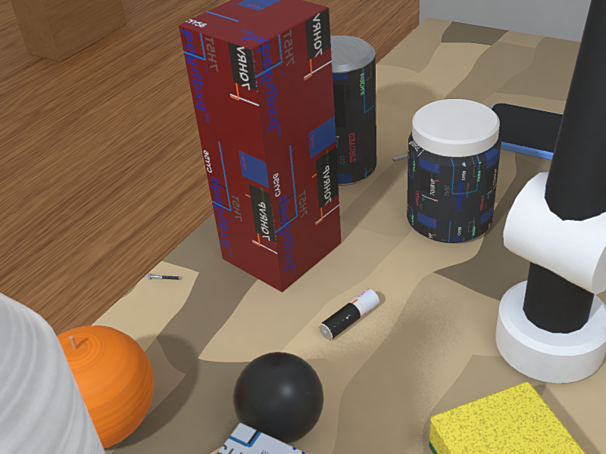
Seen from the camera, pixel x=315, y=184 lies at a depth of 21.7 in.
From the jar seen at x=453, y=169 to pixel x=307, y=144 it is 4.5 in.
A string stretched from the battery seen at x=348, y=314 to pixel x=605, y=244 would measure 7.5 in.
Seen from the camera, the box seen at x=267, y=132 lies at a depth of 19.1 in.
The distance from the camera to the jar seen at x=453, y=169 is 21.8 in.
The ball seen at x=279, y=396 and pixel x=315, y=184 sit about 7.1 in from each other.
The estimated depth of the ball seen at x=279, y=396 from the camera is 17.0 in.
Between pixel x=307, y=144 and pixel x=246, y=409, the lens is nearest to pixel x=246, y=409.
